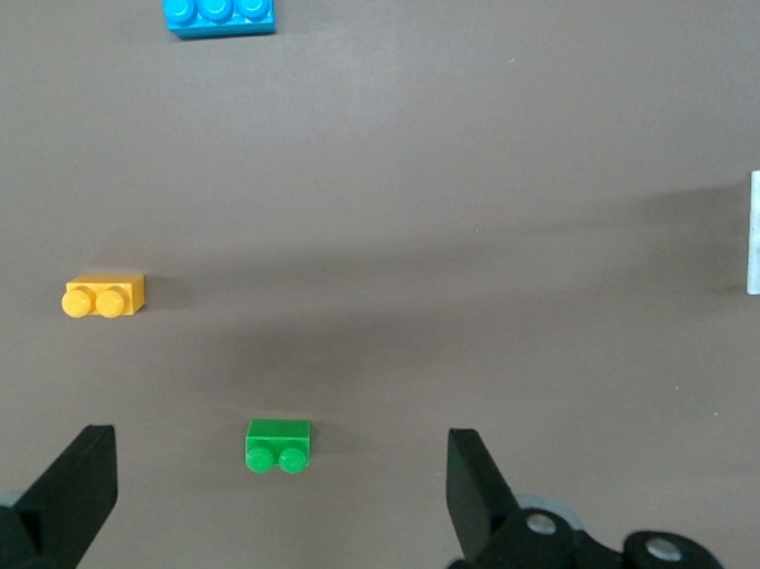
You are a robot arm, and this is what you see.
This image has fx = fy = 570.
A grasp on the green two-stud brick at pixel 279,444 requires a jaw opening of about six centimetres.
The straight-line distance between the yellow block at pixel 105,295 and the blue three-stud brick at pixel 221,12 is twenty-eight centimetres.
